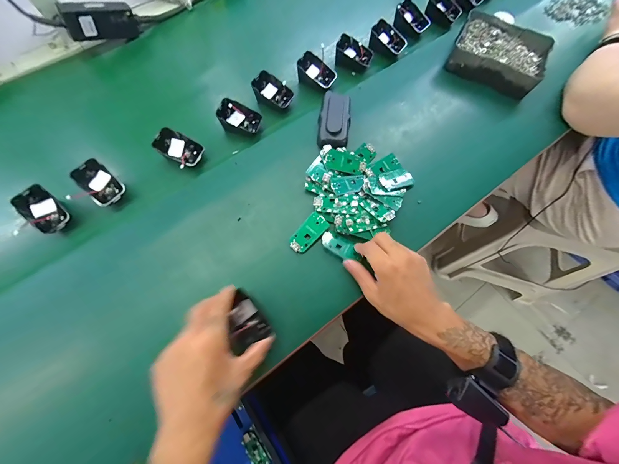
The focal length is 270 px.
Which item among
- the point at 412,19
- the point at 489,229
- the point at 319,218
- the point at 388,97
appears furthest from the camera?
the point at 489,229

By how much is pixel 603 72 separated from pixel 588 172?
21.0 cm

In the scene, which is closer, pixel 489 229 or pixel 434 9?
pixel 434 9

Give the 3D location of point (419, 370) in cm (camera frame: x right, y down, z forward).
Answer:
(25.5, 32.2, 61.7)

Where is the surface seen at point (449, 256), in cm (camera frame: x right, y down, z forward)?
(55.5, 9.9, 105.5)

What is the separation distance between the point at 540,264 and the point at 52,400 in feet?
5.14

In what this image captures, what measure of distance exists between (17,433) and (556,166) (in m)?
1.19

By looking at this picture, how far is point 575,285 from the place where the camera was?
0.86 metres

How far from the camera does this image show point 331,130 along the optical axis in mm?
425

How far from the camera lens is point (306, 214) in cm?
40.5

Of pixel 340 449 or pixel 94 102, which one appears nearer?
pixel 340 449

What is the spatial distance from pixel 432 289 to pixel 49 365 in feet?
2.50

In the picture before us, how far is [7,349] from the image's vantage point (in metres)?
0.51

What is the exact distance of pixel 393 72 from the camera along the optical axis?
50.2 cm

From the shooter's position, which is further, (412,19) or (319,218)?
(412,19)

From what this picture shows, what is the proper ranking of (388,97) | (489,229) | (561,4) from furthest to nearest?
(489,229), (561,4), (388,97)

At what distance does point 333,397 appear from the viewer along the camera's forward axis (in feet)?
2.05

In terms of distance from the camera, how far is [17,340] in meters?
0.53

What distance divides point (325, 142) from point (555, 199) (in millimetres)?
581

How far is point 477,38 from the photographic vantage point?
0.51m

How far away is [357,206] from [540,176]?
0.53 metres

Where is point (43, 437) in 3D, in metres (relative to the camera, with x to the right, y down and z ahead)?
(-0.492, 0.380, 0.493)

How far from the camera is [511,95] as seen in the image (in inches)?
19.71
